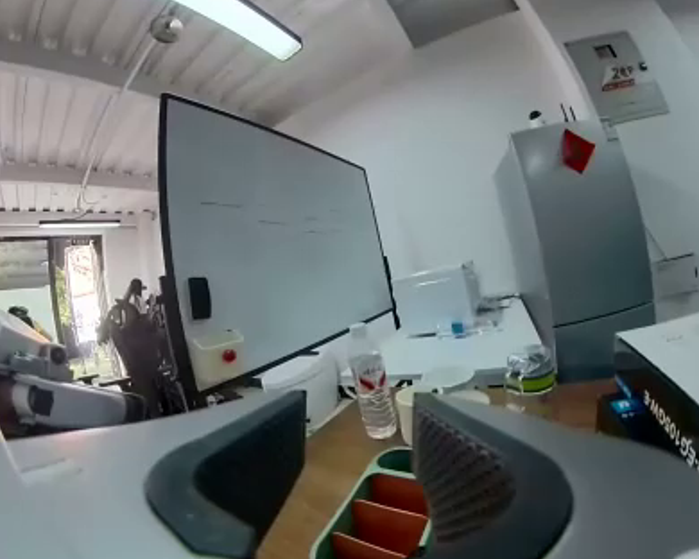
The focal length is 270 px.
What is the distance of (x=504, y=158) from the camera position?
1.148 meters

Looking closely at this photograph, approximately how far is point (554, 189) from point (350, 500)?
4.078 feet

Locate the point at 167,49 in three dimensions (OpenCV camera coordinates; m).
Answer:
(-1.451, -1.794, 1.477)

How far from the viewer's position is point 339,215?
132.8 cm

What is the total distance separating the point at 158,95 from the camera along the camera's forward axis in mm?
1749

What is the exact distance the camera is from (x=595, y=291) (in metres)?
0.871

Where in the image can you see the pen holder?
(370, 538)

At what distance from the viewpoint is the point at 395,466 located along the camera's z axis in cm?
29.9

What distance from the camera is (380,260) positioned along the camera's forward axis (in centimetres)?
160.0

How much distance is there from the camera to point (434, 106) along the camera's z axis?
5.618 ft

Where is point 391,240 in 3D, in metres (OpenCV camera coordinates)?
(0.316, -0.288, 1.993)

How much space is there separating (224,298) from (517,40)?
2.404m

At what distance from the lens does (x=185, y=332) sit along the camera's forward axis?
2.108 ft

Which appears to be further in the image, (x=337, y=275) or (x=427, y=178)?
(x=427, y=178)

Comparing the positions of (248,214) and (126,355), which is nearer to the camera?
(248,214)

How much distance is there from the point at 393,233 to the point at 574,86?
153.9cm

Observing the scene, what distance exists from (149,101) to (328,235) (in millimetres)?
2191

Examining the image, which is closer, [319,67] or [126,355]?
[126,355]
